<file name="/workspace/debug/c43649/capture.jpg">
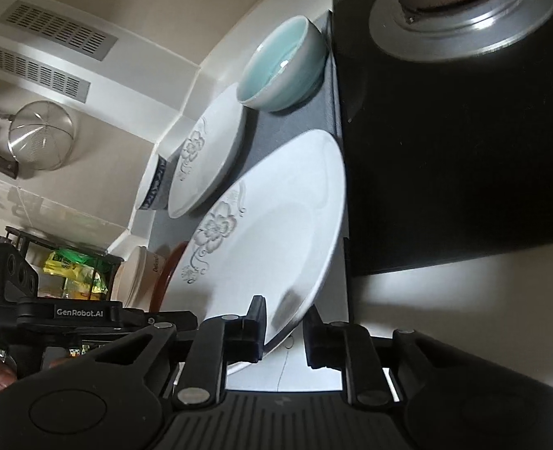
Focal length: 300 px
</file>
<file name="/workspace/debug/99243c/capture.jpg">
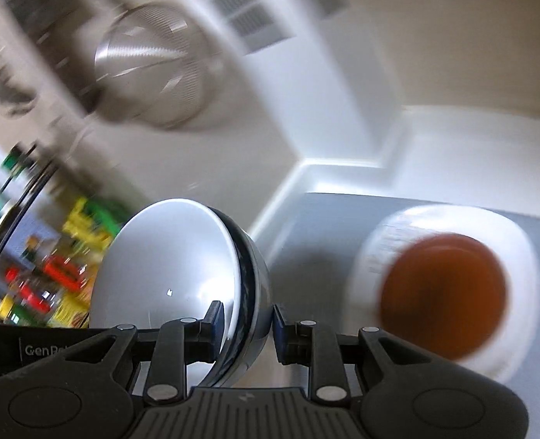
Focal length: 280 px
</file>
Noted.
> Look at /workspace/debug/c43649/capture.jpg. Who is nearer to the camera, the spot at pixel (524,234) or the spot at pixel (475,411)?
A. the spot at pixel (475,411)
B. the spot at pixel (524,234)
A. the spot at pixel (475,411)
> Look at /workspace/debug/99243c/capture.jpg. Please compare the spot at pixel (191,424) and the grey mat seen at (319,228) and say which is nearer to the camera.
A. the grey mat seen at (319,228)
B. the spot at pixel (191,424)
B. the spot at pixel (191,424)
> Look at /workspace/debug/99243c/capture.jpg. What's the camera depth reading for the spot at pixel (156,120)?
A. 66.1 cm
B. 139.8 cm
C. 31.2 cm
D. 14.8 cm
C. 31.2 cm
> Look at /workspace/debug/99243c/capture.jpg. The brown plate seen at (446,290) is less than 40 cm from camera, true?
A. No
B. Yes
B. Yes
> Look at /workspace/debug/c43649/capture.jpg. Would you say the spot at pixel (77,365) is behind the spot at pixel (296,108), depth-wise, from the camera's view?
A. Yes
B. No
B. No
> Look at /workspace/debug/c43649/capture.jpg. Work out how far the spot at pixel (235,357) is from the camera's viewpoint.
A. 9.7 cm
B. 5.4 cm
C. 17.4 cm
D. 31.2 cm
A. 9.7 cm
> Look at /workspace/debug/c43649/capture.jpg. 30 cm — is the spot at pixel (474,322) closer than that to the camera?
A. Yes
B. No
A. Yes
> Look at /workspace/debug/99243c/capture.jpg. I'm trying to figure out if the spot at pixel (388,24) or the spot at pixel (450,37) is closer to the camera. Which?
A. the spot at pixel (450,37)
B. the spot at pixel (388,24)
A. the spot at pixel (450,37)
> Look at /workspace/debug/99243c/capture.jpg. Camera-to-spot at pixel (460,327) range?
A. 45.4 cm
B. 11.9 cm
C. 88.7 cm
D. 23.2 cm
D. 23.2 cm
